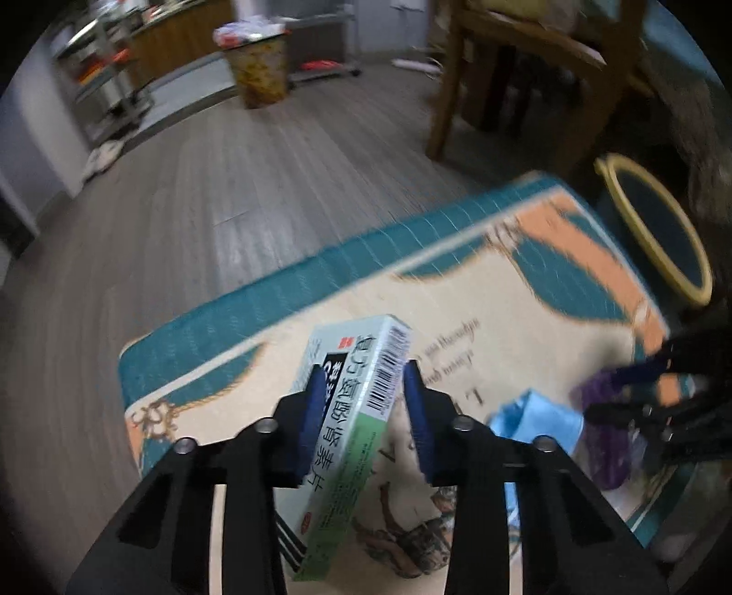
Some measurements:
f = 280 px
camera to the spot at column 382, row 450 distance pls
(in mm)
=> 154 mm
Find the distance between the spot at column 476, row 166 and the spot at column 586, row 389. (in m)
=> 0.650 m
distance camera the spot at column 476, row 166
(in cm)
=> 63.4 cm
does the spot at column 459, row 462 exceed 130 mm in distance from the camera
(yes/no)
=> No
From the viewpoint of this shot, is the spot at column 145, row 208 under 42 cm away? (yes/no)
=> No
